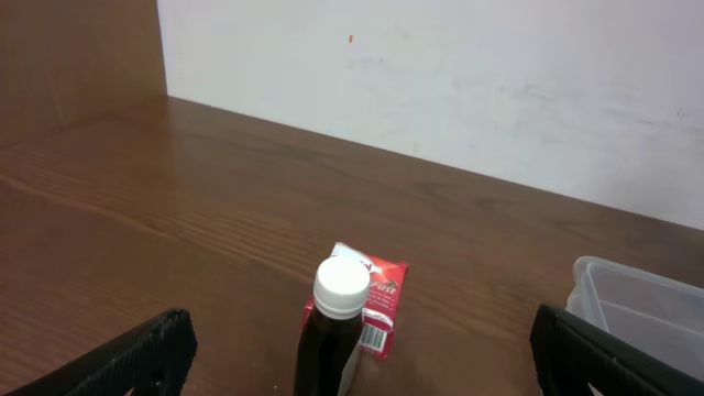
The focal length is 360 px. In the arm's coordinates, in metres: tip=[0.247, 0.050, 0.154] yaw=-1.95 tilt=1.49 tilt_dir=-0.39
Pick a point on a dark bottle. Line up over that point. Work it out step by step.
Dark bottle: at (328, 351)
Going straight down, the gripper lands: below the picture
Offset right in the picture ~ 0.002 m
Offset up in the picture ~ 0.061 m
Picture right, in the arm's axes = (cos(yaw), sin(yaw)) = (cos(-1.95), sin(-1.95)) = (-0.370, -0.929)
Picture up, in the arm's axes = (-sin(yaw), cos(yaw)) = (0.929, -0.370)
Move = offset right * picture right + offset up * picture up = 0.002 * (-0.370, -0.929) + 0.061 * (0.929, -0.370) = (0.056, -0.024) m
New position = tip + move = (0.247, 0.050) + (0.056, -0.024) = (0.303, 0.026) m
Length of the move = sqrt(0.056**2 + (-0.024)**2) = 0.061 m
Lined up to begin with (within 0.02 m)? 0.061 >= 0.02, so no
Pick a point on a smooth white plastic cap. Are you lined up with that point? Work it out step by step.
Smooth white plastic cap: at (342, 283)
Going straight down, the gripper lands: below the picture
Offset right in the picture ~ 0.004 m
Offset up in the picture ~ 0.075 m
Picture right, in the arm's axes = (cos(yaw), sin(yaw)) = (cos(-1.95), sin(-1.95)) = (-0.370, -0.929)
Picture up, in the arm's axes = (-sin(yaw), cos(yaw)) = (0.929, -0.370)
Move = offset right * picture right + offset up * picture up = 0.004 * (-0.370, -0.929) + 0.075 * (0.929, -0.370) = (0.068, -0.031) m
New position = tip + move = (0.247, 0.050) + (0.068, -0.031) = (0.315, 0.019) m
Length of the move = sqrt(0.068**2 + (-0.031)**2) = 0.075 m
Lined up (within 0.02 m)? 0.075 >= 0.02, so no
